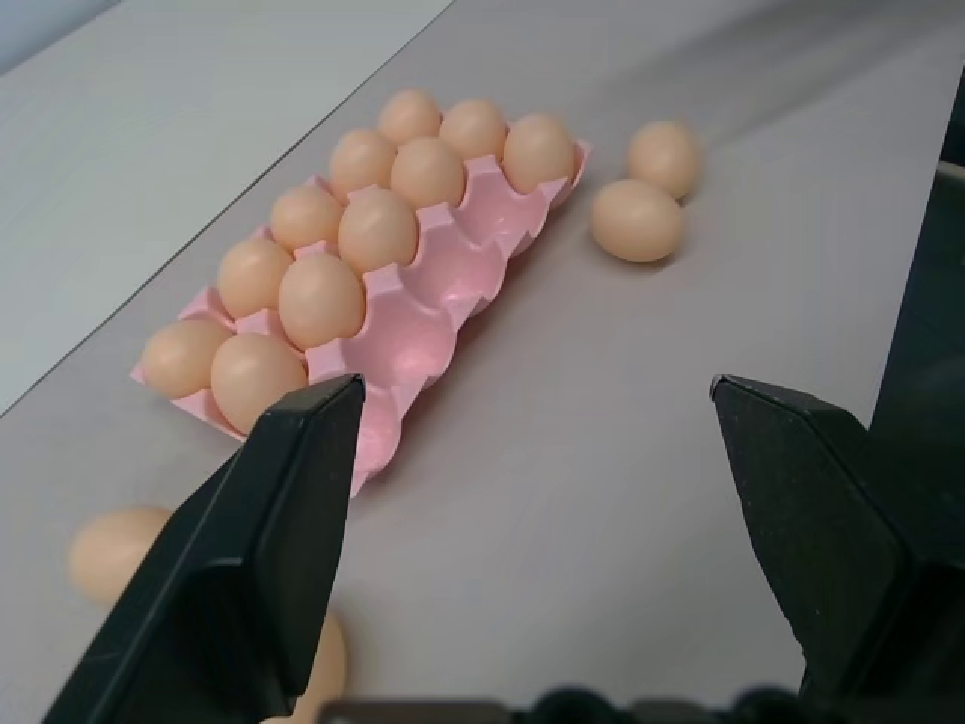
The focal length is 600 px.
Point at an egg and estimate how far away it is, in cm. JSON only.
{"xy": [257, 370], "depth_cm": 24.0}
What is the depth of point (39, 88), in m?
0.514
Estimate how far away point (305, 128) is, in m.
0.408
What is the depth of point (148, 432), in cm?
27.8
